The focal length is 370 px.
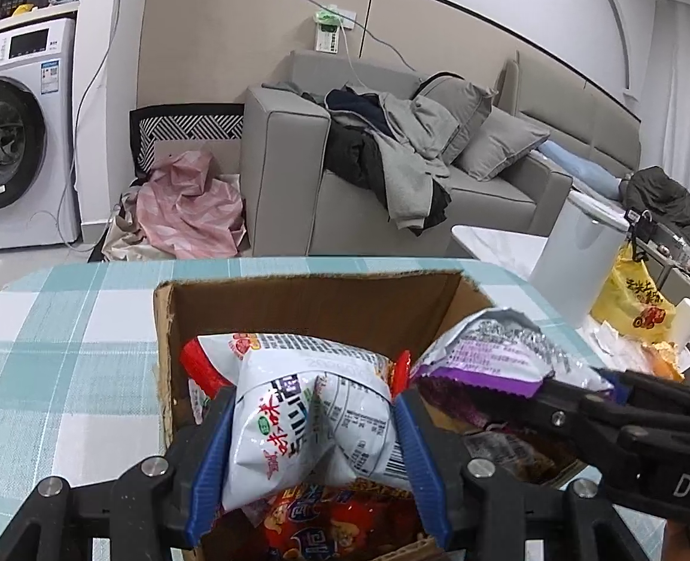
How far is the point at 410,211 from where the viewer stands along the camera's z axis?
58.97 inches

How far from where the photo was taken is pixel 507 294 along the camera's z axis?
53.6 cm

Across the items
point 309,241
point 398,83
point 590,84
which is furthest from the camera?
point 590,84

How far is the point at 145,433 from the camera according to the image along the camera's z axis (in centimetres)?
24.2

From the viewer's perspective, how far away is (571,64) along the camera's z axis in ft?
7.98

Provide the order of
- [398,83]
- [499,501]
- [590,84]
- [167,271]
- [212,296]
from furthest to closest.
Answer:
1. [590,84]
2. [398,83]
3. [167,271]
4. [212,296]
5. [499,501]

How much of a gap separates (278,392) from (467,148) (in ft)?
7.06

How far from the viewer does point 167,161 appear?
73.15 inches

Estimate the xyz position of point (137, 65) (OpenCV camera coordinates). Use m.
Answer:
(-1.166, -1.280, 1.626)

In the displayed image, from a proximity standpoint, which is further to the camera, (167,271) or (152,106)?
(152,106)

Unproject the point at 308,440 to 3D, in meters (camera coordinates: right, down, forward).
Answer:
(-0.010, 0.048, 0.103)

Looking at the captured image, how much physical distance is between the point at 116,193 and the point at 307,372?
1.78 meters

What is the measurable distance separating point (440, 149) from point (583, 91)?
7.014 feet

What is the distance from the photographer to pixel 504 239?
44.19 inches

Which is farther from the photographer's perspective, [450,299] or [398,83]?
[398,83]

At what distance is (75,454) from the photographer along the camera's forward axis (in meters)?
0.20

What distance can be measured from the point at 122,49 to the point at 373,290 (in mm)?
1779

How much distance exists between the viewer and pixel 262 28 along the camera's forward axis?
71.58 inches

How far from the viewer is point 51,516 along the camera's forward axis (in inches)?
1.71

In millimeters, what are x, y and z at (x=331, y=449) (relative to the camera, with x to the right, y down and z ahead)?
(-4, 54, 110)

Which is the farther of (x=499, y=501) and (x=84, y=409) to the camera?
(x=84, y=409)

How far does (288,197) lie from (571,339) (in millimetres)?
1148

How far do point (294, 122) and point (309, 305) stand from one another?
3.697 ft
